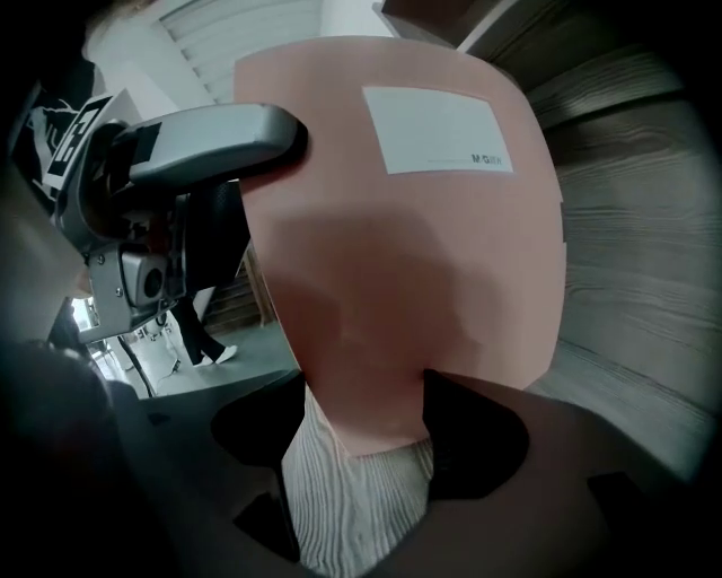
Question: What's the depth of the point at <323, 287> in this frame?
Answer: 2.9 inches

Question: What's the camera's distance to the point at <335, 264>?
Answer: 2.8 inches

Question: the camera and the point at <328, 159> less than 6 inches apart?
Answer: yes

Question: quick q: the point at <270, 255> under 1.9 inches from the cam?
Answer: no

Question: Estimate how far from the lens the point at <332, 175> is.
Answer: 2.5 inches

